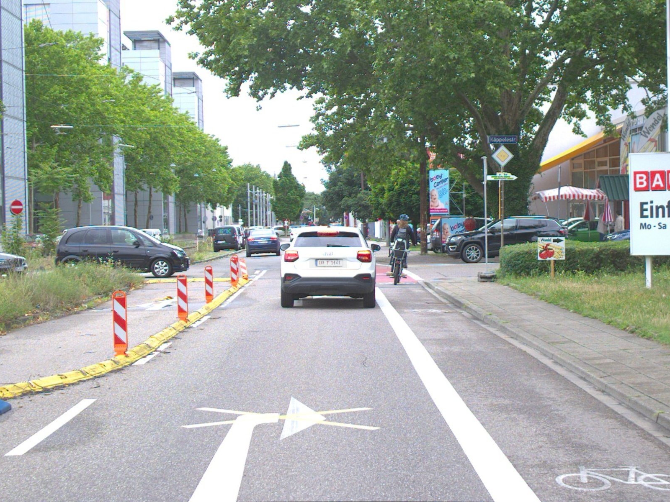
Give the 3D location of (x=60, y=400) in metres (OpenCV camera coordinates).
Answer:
(-2.43, 1.31, 12.70)

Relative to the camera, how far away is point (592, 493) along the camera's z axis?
8.29 metres

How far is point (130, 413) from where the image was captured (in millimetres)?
11765

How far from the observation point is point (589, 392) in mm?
13099

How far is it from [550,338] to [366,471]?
9701 millimetres

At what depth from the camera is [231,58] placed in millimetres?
55446

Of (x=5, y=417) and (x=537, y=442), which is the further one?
(x=5, y=417)

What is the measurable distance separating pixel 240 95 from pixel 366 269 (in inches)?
1215

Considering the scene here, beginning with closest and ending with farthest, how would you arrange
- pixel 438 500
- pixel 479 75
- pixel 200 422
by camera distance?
pixel 438 500, pixel 200 422, pixel 479 75

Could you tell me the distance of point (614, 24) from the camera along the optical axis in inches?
2074

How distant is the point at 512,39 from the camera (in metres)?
54.1

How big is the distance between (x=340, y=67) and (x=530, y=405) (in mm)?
40422

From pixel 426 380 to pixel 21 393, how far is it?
3.90m

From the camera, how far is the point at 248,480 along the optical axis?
8.57 meters

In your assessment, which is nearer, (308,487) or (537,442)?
(308,487)

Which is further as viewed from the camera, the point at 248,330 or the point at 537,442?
the point at 248,330

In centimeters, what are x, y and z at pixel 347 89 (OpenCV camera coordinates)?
(49, -616, 5485)

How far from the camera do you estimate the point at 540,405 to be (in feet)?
39.7

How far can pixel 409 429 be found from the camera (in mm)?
10769

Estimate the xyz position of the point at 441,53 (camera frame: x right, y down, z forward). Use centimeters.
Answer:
(365, -675, 4923)

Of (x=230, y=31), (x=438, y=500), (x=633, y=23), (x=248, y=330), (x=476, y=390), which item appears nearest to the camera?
(x=438, y=500)

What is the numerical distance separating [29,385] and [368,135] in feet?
164

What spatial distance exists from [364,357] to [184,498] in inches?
338
